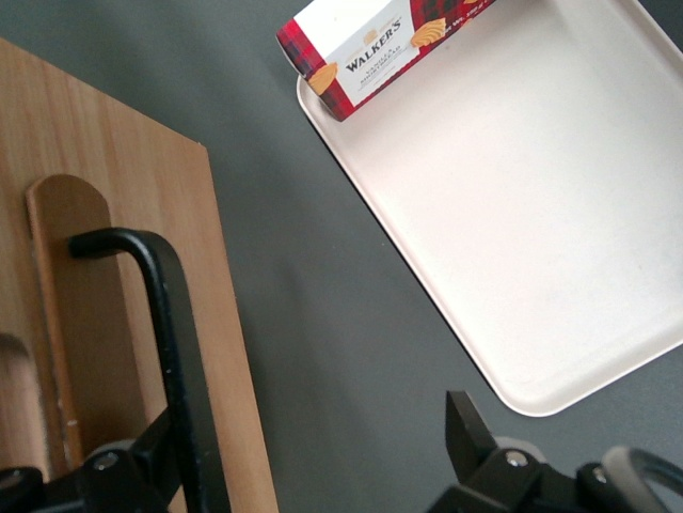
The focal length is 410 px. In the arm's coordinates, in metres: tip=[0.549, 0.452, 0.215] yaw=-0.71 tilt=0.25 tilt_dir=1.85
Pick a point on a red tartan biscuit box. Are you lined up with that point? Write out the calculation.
Red tartan biscuit box: at (369, 48)
Spot straight below the gripper: (390, 315)
Offset right in the image ~ -0.002 m
Offset up in the image ~ 0.211 m
Image right, in the arm's axes = (cos(yaw), sin(yaw)) = (cos(-0.71), sin(-0.71)) = (0.758, -0.652)
Image up, in the arm's axes = (-sin(yaw), cos(yaw)) = (0.652, 0.758)
Move = offset right * image right + offset up * image up = -0.002 * (0.758, -0.652) + 0.211 * (0.652, 0.758) = (0.136, 0.161) m
New position = tip + move = (0.549, 0.452) + (0.136, 0.161) = (0.685, 0.613) m
Distance to move = sqrt(0.136**2 + 0.161**2) = 0.211 m
Lined up (within 0.02 m)? 0.211 >= 0.02, so no
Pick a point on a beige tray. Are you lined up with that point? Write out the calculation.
Beige tray: at (534, 202)
Spot straight below the gripper: (390, 315)
Offset right in the image ~ 0.127 m
Offset up in the image ~ 0.098 m
Image right, in the arm's axes = (cos(yaw), sin(yaw)) = (cos(-0.71), sin(-0.71)) = (0.758, -0.652)
Image up, in the arm's axes = (-sin(yaw), cos(yaw)) = (0.652, 0.758)
Move = offset right * image right + offset up * image up = 0.127 * (0.758, -0.652) + 0.098 * (0.652, 0.758) = (0.160, -0.009) m
New position = tip + move = (0.549, 0.452) + (0.160, -0.009) = (0.709, 0.443) m
Distance to move = sqrt(0.160**2 + (-0.009)**2) = 0.160 m
Lined up (within 0.02 m)? 0.160 >= 0.02, so no
